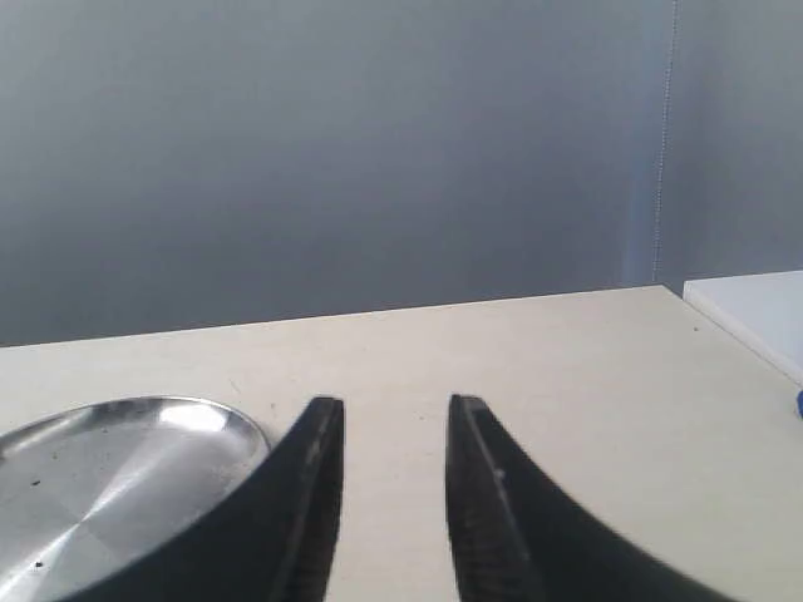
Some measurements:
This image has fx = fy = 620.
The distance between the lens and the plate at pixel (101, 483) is 45.5 cm.
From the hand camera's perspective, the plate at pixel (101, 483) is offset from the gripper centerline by 22.9 cm down.
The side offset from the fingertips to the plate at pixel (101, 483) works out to 21.4 cm to the left.
